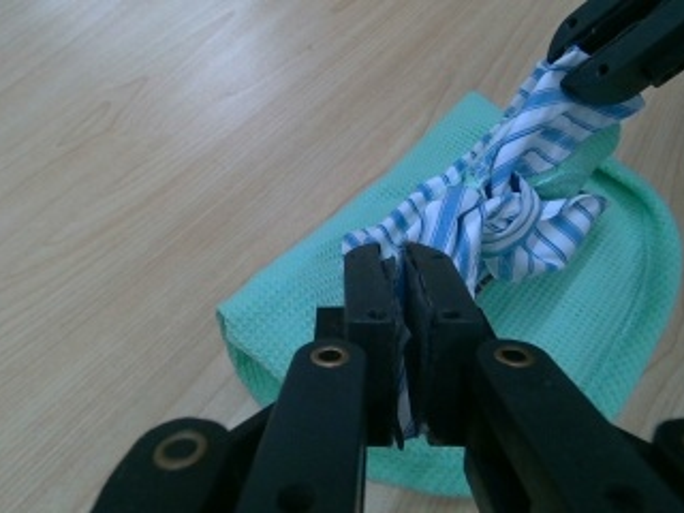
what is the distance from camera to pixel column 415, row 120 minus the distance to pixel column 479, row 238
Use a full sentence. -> Taking pixel column 479, row 238 as the reference, pixel column 415, row 120 is farther away by 9.4 cm.
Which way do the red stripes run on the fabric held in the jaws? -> The stripes are blue, not red
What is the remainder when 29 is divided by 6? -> The remainder is 5.
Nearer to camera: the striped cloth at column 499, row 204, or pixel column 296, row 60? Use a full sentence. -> In the comparison between the striped cloth at column 499, row 204 and pixel column 296, row 60, the closer to the camera is the striped cloth at column 499, row 204.
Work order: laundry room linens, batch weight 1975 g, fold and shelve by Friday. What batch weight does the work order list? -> 1975 g
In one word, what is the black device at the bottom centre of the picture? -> Gripper
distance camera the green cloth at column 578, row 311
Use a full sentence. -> The depth of the green cloth at column 578, row 311 is 17.8 cm.
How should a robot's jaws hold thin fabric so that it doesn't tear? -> Grip gently, without yanking
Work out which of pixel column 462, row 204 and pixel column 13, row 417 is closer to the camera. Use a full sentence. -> Comparing pixel column 462, row 204 with pixel column 13, row 417, the nearer to the camera is pixel column 462, row 204.
